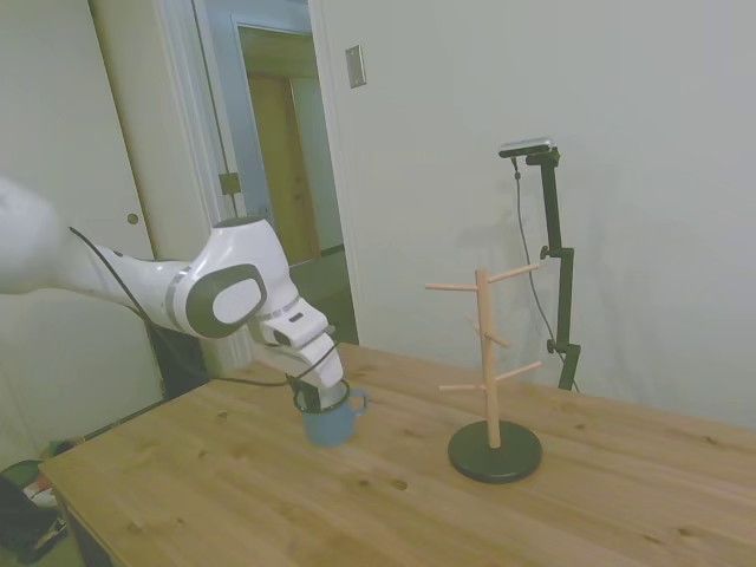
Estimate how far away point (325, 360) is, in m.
0.65
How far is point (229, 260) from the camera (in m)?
0.59
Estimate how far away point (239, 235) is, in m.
0.60
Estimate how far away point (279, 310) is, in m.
0.66
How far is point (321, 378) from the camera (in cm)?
65.0
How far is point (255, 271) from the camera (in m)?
0.60
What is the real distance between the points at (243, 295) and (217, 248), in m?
0.07
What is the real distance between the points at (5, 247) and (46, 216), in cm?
4.5
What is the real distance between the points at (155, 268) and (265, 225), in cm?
15.9
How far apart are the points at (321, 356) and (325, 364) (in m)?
0.01
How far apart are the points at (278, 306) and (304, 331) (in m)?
0.05
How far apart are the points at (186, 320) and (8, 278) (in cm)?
18.4
